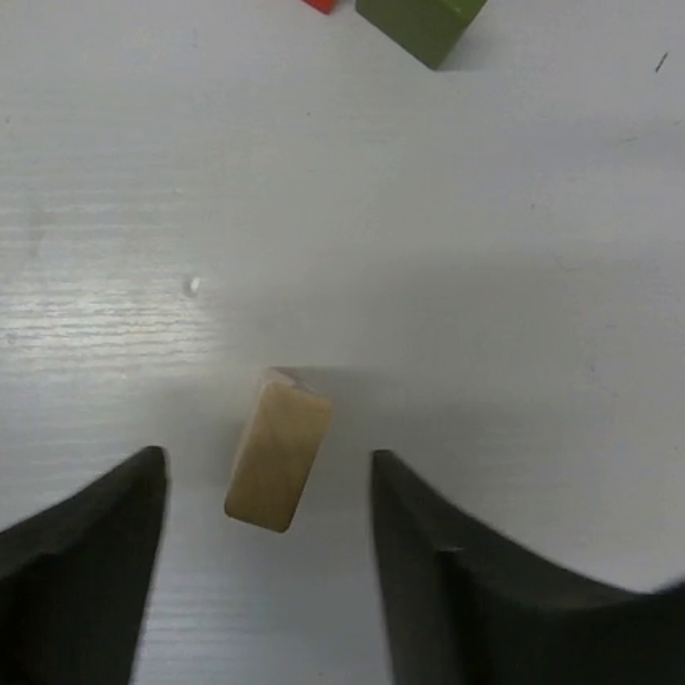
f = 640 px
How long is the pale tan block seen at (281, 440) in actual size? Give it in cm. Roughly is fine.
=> 3 centimeters.
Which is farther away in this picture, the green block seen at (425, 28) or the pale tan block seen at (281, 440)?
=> The green block.
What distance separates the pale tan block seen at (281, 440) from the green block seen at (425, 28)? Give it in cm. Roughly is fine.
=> 12 centimeters.
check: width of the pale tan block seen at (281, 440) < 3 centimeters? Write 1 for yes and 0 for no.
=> 1
